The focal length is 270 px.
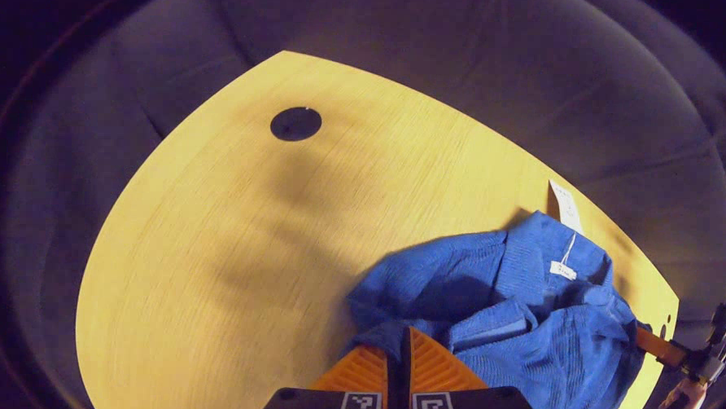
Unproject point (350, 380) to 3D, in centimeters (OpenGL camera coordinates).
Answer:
(-0.8, -7.8, -8.0)

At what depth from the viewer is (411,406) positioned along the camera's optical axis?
55 mm

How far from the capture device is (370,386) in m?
0.076

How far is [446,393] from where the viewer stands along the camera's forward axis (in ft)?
0.196

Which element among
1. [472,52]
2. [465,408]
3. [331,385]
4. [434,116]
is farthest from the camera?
[434,116]

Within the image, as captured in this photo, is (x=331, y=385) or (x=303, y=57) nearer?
(x=331, y=385)

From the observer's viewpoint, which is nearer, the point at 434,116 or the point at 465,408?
the point at 465,408

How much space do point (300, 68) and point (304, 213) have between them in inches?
9.35

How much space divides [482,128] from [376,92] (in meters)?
0.145

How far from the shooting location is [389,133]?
0.952 ft

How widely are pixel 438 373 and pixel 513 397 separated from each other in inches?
1.39

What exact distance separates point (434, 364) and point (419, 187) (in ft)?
0.689

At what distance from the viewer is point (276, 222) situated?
24.3 cm

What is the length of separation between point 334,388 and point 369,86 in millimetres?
344

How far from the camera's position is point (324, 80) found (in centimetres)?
30.8

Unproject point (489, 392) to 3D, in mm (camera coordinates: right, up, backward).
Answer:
(40, -69, -56)

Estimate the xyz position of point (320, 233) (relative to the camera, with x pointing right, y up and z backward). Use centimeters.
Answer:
(-4.1, -3.0, -24.3)

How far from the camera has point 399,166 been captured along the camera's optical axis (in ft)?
0.909

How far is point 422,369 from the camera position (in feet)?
0.276

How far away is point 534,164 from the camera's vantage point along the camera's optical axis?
0.297m

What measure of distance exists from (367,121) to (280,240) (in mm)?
177

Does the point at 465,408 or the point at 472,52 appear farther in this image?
the point at 472,52

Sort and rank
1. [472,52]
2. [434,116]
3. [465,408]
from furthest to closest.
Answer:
[434,116], [472,52], [465,408]
